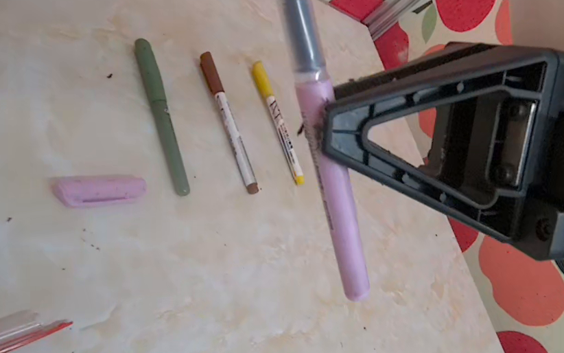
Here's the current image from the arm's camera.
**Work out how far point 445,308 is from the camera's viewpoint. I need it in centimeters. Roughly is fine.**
It's about 63cm away.

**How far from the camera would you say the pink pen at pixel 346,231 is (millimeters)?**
Depth: 162mm.

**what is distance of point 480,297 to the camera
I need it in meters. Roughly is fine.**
Point 480,297 sits about 0.79m away.

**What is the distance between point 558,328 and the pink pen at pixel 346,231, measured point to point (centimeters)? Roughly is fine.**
It's about 73cm.

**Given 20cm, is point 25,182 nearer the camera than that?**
no

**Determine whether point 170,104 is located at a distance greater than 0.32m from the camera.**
yes

